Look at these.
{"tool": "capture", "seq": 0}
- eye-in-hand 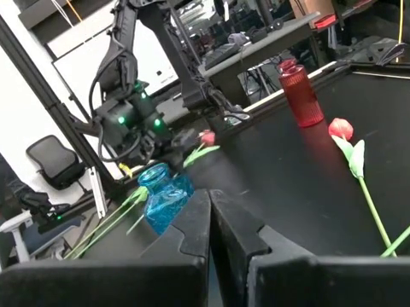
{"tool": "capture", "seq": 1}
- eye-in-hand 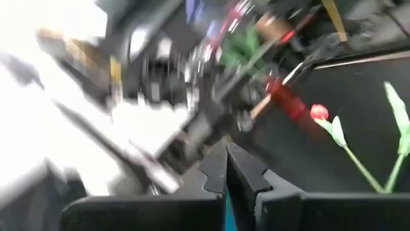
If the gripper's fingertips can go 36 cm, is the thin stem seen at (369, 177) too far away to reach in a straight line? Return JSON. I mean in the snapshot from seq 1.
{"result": false}
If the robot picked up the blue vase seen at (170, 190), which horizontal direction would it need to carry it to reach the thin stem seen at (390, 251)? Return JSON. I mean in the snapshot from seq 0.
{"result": "right"}
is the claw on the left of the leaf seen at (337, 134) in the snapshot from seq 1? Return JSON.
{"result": true}
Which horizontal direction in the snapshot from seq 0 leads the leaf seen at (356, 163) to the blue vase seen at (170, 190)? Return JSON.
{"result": "left"}
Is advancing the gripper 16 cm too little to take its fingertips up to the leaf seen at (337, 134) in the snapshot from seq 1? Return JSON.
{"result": true}
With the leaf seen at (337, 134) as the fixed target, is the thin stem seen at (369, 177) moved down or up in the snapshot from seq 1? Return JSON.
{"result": "up"}
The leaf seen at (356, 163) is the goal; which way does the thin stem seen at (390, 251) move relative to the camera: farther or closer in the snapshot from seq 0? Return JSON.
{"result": "farther"}
